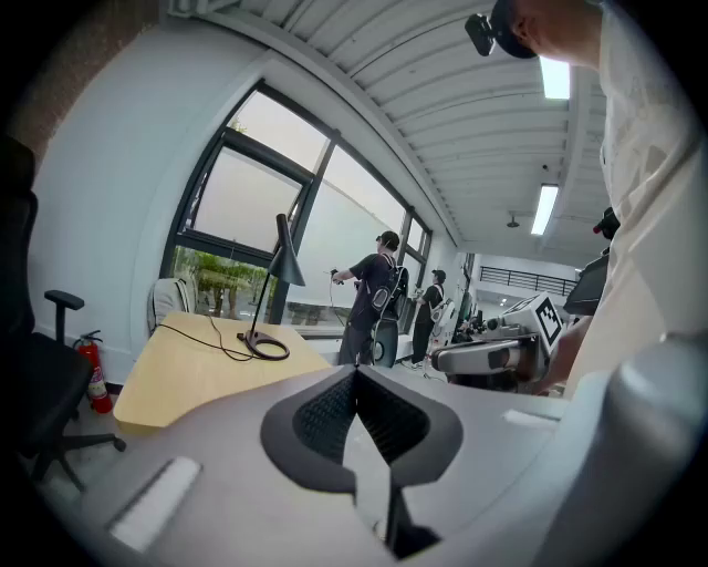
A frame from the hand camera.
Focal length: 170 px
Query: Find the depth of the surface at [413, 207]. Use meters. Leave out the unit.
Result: 2.61
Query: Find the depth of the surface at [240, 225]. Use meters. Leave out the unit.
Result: 1.20
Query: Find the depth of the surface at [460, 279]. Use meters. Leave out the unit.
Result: 2.79
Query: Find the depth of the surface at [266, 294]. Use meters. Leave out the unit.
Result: 1.42
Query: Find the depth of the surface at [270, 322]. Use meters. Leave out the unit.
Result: 1.39
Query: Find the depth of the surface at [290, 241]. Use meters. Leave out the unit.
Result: 0.59
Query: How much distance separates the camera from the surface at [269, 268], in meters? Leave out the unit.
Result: 0.55
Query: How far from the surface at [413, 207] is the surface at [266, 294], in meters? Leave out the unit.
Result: 2.57
